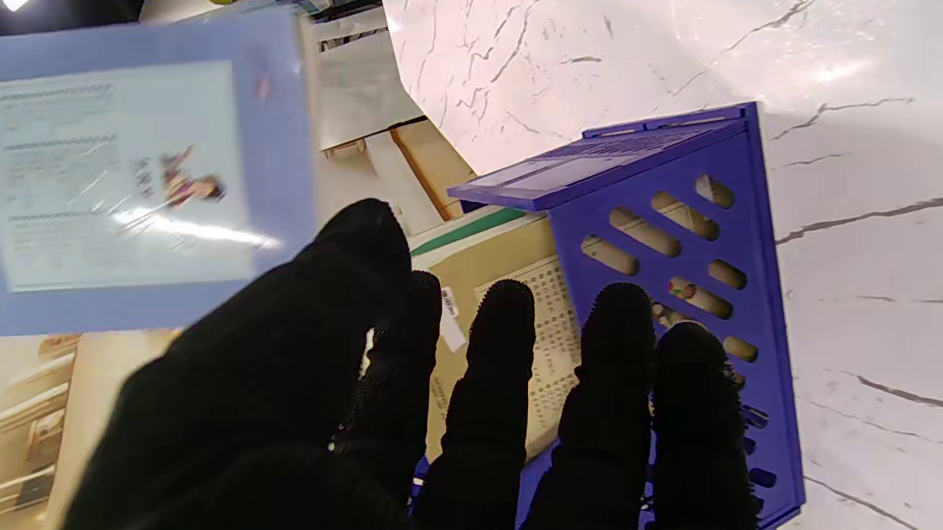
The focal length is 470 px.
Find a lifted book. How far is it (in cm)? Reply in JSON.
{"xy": [123, 183], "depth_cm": 23.0}
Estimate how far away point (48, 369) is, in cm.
81.2
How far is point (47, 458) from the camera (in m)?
0.691
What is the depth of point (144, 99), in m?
0.221
